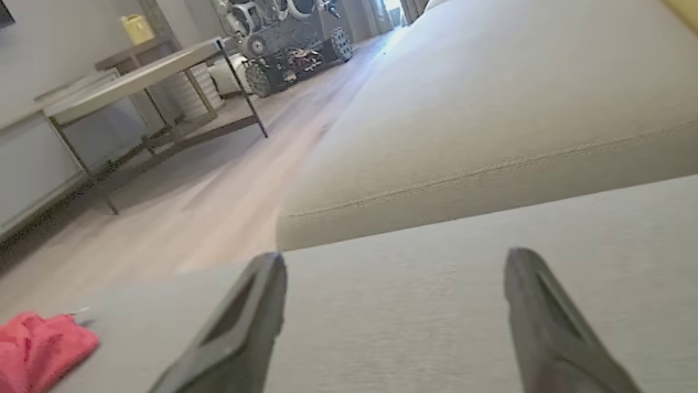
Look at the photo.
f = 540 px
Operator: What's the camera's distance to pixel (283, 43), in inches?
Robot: about 138.3 in
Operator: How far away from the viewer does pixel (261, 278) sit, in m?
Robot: about 0.101 m
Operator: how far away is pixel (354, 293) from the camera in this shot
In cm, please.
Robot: about 36.7 cm
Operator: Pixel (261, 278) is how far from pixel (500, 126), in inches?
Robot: about 21.1 in
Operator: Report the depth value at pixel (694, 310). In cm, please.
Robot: about 23.1 cm
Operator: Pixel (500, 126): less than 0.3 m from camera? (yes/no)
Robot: no
